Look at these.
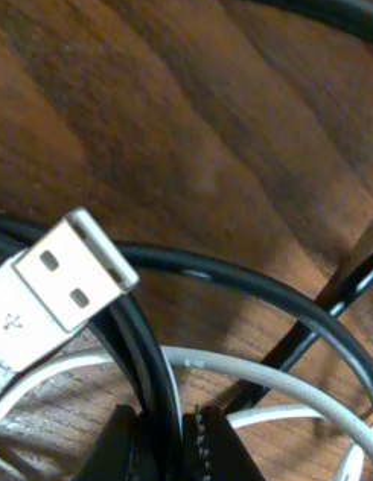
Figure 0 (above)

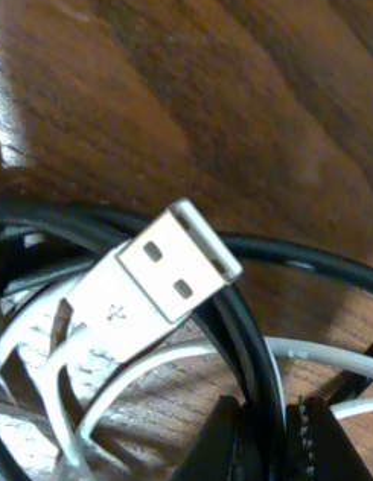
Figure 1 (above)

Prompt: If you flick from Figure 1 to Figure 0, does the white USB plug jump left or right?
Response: left

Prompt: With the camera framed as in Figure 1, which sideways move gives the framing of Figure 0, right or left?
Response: right

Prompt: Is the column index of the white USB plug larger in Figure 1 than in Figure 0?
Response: yes

